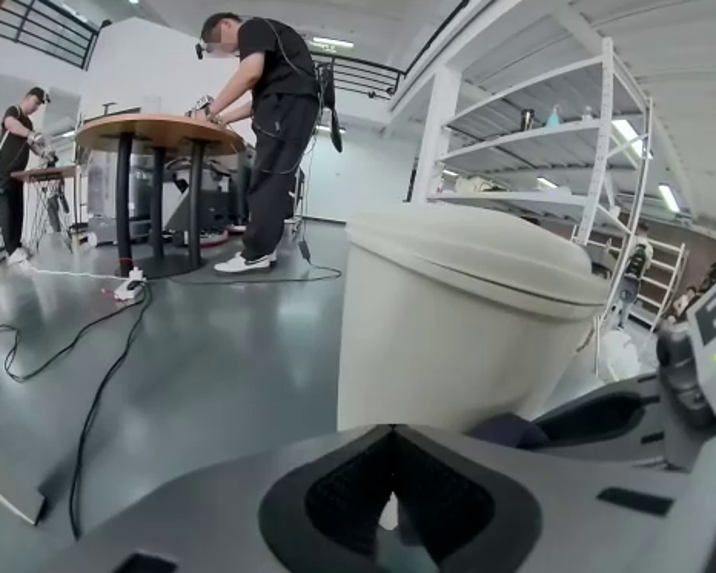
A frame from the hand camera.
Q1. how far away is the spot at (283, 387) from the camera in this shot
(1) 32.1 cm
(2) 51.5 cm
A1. (2)

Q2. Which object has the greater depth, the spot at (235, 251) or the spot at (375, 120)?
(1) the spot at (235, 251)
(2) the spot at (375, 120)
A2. (2)

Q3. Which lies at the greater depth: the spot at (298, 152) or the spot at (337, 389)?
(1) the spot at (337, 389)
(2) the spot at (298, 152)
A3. (2)

